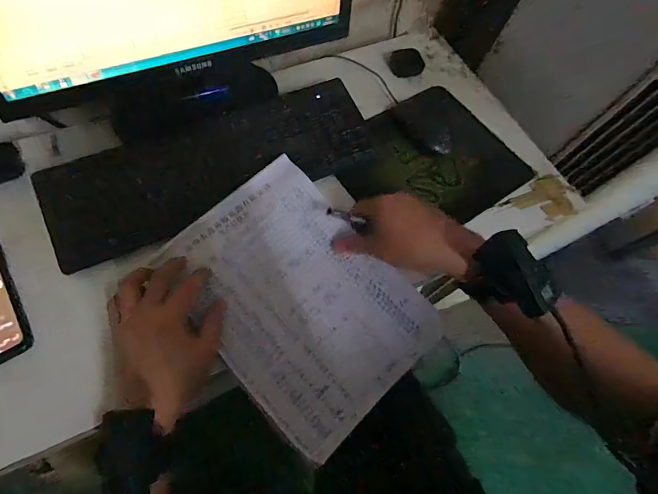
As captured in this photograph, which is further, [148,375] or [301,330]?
[301,330]

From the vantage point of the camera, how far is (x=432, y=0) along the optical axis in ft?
2.39

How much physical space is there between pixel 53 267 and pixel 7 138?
0.670ft

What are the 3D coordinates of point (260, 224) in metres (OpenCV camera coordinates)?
(-0.086, -0.027, 0.450)

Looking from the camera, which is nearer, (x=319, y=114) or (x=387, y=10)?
(x=319, y=114)

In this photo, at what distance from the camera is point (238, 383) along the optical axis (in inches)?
15.04

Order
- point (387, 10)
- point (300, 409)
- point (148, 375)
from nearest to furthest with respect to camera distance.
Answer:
1. point (148, 375)
2. point (300, 409)
3. point (387, 10)

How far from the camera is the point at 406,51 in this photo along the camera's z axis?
61.1 centimetres

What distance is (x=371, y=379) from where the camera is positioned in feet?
1.36

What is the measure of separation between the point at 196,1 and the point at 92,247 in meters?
0.30

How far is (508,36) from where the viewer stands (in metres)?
0.64

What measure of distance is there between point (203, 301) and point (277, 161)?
0.653ft

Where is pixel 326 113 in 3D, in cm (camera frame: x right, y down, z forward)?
(-0.6, -18.7, 52.1)

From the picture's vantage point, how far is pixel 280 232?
45.0 centimetres

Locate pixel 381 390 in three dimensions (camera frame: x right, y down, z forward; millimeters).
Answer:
(56, 158, 412)

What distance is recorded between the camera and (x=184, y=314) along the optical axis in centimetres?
38.5

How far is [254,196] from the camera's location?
0.46 m

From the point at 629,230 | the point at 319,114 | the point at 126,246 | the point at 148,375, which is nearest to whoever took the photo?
the point at 148,375

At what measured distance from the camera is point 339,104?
1.749 feet

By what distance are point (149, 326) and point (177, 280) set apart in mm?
62

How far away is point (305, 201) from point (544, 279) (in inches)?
10.35

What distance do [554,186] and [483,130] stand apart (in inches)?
4.98

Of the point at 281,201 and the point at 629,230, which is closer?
the point at 281,201
